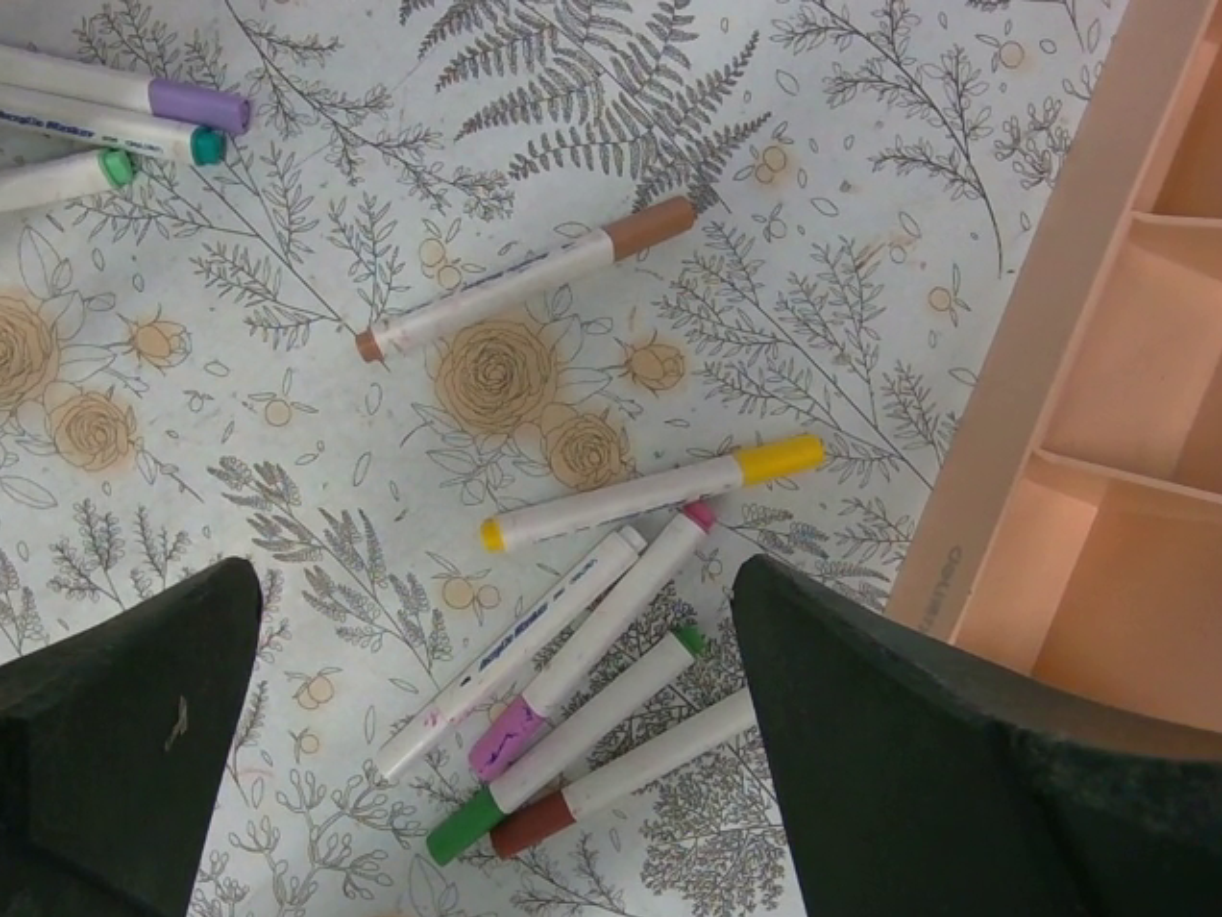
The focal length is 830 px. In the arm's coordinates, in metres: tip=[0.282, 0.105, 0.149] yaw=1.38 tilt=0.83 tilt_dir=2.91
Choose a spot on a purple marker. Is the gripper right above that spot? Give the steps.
Purple marker: pixel (540, 702)
Spot straight below the gripper: (482, 504)
Error right in the picture: about 0.019 m
Error up in the picture: about -0.068 m
Picture right, in the arm's axes = (cos(yaw), sin(yaw)) = (cos(1.38), sin(1.38)) = (0.190, 0.982)
Picture up, in the arm's axes = (-sin(yaw), cos(yaw)) = (-0.982, 0.190)
Move = error right * picture right + error up * picture up = 0.019 * (0.190, 0.982) + (-0.068) * (-0.982, 0.190) = (0.070, 0.006) m
Target = tip + move = (0.282, 0.105) + (0.070, 0.006) = (0.352, 0.111) m
Length of the move = sqrt(0.070^2 + 0.006^2) = 0.070 m
Lined up (within 0.02 m)? 0.070 >= 0.02, so no
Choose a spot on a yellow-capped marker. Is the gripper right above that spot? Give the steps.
Yellow-capped marker: pixel (777, 460)
Spot straight below the gripper: (482, 504)
Error right in the picture: about 0.103 m
Error up in the picture: about 0.015 m
Picture right, in the arm's axes = (cos(yaw), sin(yaw)) = (cos(1.38), sin(1.38)) = (0.190, 0.982)
Picture up, in the arm's axes = (-sin(yaw), cos(yaw)) = (-0.982, 0.190)
Move = error right * picture right + error up * picture up = 0.103 * (0.190, 0.982) + 0.015 * (-0.982, 0.190) = (0.005, 0.104) m
Target = tip + move = (0.282, 0.105) + (0.005, 0.104) = (0.287, 0.209) m
Length of the move = sqrt(0.005^2 + 0.104^2) = 0.104 m
Lined up (within 0.02 m)? 0.104 >= 0.02, so no
